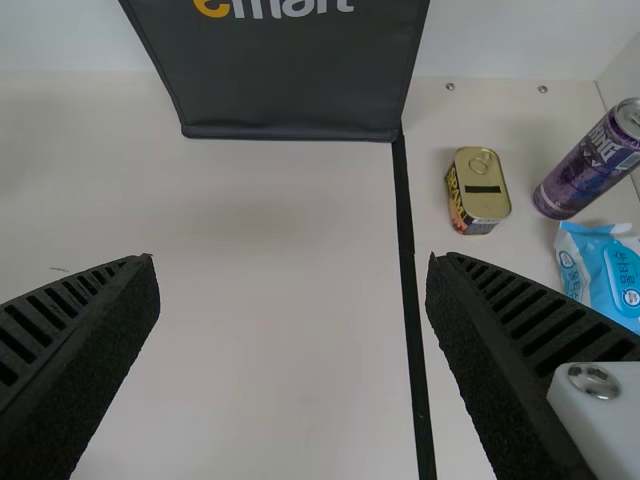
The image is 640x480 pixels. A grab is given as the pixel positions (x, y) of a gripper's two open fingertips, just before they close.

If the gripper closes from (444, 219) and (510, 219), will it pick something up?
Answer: Yes

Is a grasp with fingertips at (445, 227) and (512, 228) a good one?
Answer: No

